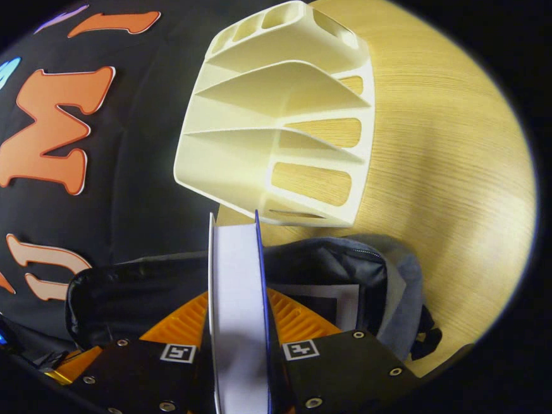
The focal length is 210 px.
(1) Checking: how far is the surface at (260,350) from my camera right now, in metres?
Solution: 0.090
(2) Compute the depth of the book at (239,316) in camera coordinates. Measure in metres.
Solution: 0.103
(3) Depth reading at the surface at (157,347), in metres?
Solution: 0.056
